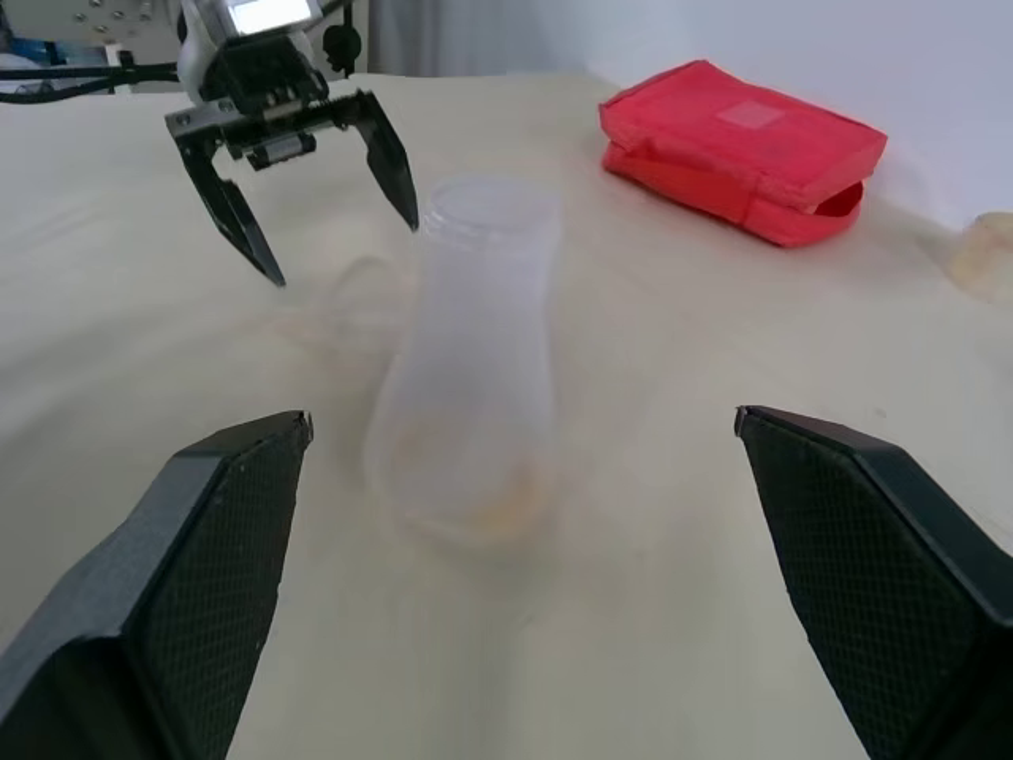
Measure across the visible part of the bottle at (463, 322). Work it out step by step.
Actual size: about 15.0 cm
Opposite edges: (455, 538), (469, 177)
Apparent size = sqrt((469 - 455)^2 + (538 - 177)^2) = 361 px
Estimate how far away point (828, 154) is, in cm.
57.2
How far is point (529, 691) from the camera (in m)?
0.22
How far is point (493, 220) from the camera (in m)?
0.22
